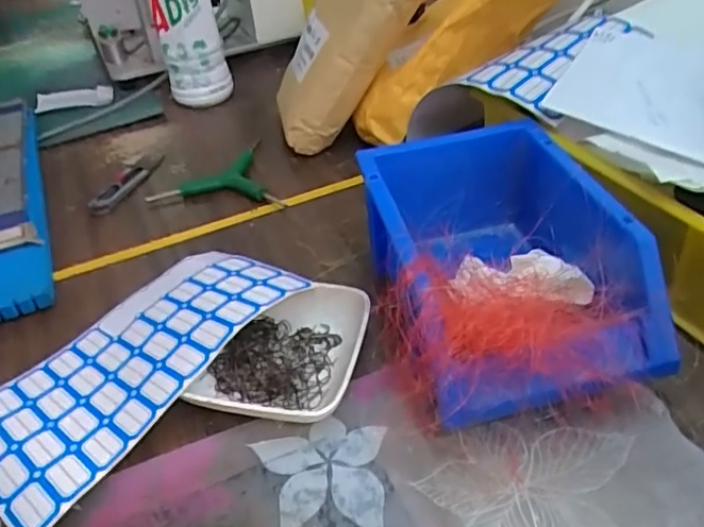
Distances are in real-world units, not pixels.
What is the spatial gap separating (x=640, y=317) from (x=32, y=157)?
1.721 feet

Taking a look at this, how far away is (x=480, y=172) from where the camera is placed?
1.332 feet

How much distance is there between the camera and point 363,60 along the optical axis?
1.661 feet

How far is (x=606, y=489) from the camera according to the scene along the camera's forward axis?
28.1 cm

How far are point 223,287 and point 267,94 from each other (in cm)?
36.4

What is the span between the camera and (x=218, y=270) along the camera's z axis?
40.6cm

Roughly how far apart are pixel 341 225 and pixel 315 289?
0.093m

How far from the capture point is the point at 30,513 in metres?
0.286

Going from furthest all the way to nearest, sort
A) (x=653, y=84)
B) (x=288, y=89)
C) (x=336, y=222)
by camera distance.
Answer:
(x=288, y=89)
(x=336, y=222)
(x=653, y=84)

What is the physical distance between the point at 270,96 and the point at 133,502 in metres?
0.481

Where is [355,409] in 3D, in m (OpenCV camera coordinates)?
(0.002, 0.079, 0.327)

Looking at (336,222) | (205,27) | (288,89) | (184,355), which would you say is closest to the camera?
(184,355)

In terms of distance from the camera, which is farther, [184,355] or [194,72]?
[194,72]

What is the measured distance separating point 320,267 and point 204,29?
351mm

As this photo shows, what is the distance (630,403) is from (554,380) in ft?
0.176

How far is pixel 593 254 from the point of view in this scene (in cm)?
31.0

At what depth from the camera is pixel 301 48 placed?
0.551m

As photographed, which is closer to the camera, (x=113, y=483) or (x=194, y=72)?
(x=113, y=483)

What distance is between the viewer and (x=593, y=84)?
1.262 feet

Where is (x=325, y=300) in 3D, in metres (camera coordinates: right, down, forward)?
(-0.016, 0.023, 0.374)

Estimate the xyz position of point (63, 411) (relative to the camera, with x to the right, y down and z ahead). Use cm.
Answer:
(-16.1, 8.3, 33.6)

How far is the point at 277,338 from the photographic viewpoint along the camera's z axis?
369 mm

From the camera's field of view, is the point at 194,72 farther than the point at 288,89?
Yes
